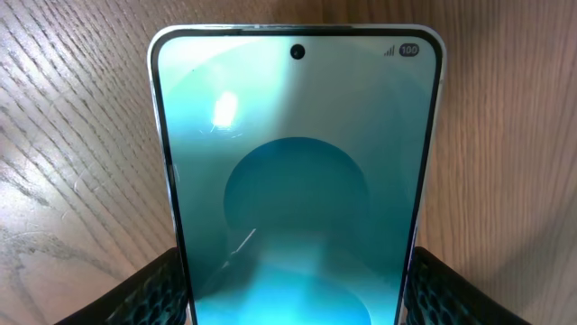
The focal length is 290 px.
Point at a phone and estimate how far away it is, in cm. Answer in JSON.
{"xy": [295, 105], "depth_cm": 7.3}
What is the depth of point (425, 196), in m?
0.26
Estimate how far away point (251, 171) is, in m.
0.08
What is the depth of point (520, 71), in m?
0.22
